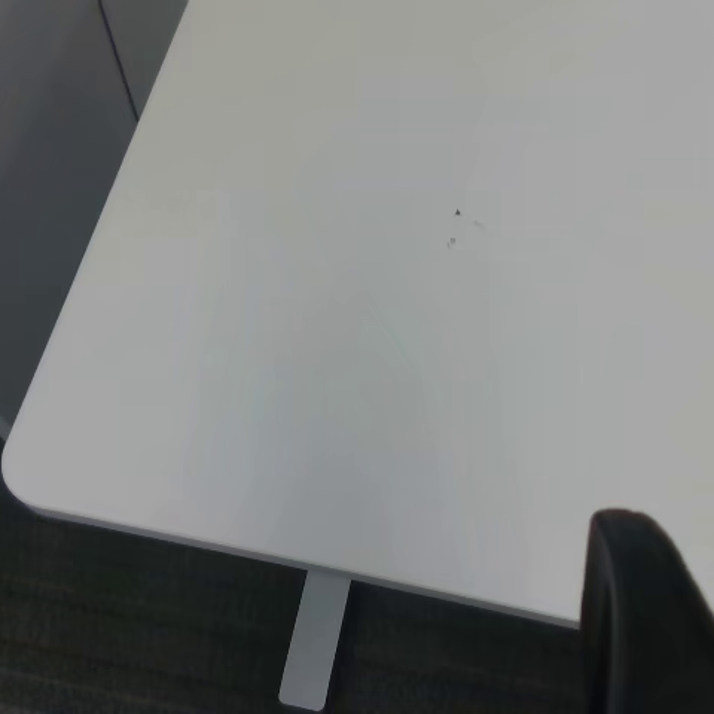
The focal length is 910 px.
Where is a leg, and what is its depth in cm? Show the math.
Pixel: (310, 658)
Endpoints: (294, 636), (336, 645)
Size in pixels = sqrt((336 - 294)^2 + (645 - 636)^2) = 43 px
Actual size: about 6.5 cm
Depth = focal length * actual size / size in pixels = 910 * 6.5 / 43 = 137.6 cm
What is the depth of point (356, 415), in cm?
51.4
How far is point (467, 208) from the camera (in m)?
0.57
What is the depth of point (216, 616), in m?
1.41
